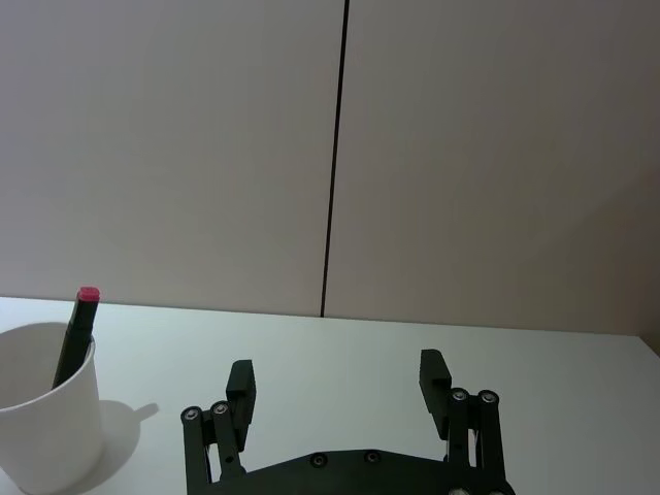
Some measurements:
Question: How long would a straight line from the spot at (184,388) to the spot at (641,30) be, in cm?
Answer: 54 centimetres

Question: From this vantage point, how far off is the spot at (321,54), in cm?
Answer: 38 centimetres

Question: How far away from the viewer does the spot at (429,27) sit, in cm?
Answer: 37 centimetres

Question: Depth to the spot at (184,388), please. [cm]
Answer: 40 centimetres

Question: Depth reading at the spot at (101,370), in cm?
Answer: 41 centimetres

